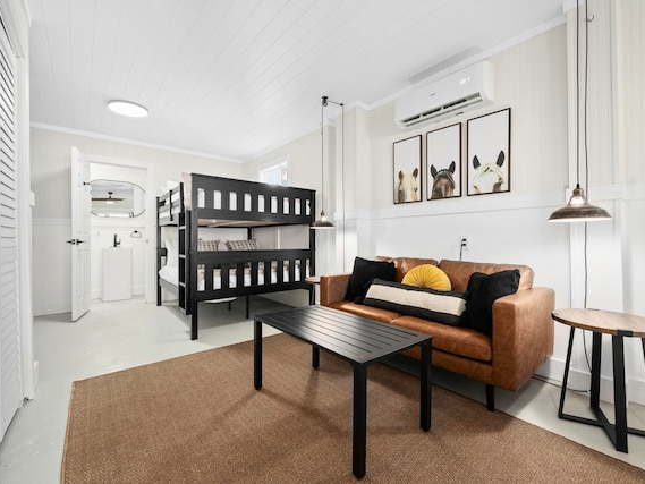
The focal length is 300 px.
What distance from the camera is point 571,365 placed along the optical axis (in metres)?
1.94

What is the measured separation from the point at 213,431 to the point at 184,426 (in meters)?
0.18

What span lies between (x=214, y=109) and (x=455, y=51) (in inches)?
104

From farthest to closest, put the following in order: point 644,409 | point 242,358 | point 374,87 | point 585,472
point 374,87 > point 242,358 > point 644,409 > point 585,472

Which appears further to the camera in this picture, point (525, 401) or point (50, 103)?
point (50, 103)

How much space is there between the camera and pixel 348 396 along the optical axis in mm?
1883

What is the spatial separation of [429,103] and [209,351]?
2948 millimetres

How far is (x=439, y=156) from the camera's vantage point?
9.19 feet

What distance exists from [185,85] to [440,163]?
2.61m

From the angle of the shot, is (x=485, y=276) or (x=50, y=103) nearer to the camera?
(x=485, y=276)

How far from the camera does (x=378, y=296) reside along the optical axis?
2.47 meters

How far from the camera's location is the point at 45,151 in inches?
167

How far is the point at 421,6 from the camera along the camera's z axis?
1963 mm

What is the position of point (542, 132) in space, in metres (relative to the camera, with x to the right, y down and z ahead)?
(1.63, -0.81, 2.16)

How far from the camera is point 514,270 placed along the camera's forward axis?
6.34 feet

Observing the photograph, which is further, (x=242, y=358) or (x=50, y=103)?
(x=50, y=103)

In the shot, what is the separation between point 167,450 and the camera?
57.6 inches

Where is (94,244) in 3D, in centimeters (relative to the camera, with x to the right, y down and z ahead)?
(-395, 4, 551)

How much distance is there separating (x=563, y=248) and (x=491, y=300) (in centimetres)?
78

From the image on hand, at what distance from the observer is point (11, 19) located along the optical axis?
5.78 feet

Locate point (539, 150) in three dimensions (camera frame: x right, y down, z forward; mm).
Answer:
(1616, -684, 2179)

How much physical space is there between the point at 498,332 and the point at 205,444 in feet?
5.25

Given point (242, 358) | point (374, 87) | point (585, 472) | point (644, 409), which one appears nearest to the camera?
point (585, 472)
